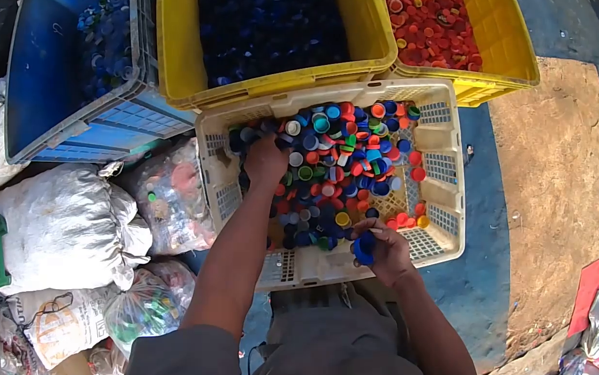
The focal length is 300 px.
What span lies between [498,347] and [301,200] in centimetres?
171.5

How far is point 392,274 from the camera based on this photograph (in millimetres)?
480

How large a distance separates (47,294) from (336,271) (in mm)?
1103

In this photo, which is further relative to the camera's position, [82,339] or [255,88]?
[82,339]

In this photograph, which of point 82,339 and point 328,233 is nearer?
point 328,233

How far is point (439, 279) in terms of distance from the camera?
1335 millimetres

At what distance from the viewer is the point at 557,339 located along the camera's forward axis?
51.38 inches

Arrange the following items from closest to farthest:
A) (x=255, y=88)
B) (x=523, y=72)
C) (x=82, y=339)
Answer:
(x=255, y=88) < (x=523, y=72) < (x=82, y=339)

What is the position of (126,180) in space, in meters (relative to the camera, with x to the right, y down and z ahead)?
(-0.690, -0.037, 1.040)

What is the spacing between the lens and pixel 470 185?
1.345m

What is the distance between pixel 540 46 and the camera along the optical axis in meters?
1.347

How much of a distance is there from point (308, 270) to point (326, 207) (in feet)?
0.525

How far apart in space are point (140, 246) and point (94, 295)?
1.331ft

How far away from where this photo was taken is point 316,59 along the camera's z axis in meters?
0.710

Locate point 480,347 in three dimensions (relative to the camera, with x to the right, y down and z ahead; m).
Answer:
(1.084, 0.928, 1.335)

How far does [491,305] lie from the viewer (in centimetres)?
133.5

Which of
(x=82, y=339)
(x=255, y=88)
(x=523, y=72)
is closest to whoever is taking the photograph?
(x=255, y=88)

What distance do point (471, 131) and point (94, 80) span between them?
1608 millimetres

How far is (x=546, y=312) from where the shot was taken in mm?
1328

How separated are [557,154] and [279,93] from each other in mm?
1843

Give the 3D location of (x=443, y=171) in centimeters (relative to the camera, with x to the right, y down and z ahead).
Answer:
(30.2, -3.8, 57.1)

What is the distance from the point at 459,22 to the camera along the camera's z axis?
2.533ft
